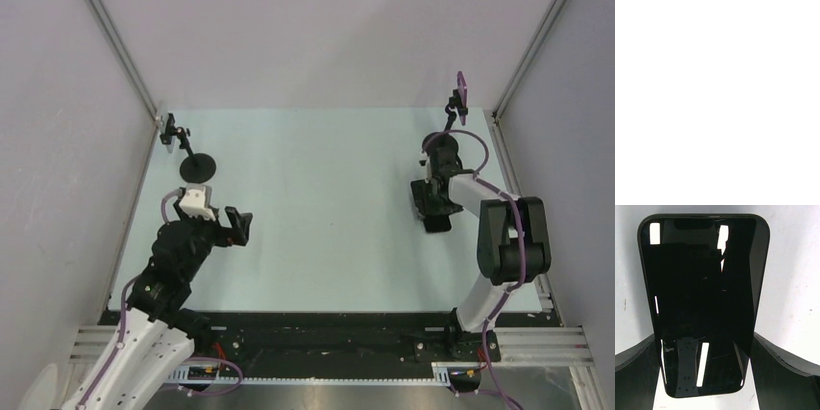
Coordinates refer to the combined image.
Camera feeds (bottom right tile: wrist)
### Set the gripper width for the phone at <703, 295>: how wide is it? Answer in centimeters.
7.5

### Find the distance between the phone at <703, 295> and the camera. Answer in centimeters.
11.3

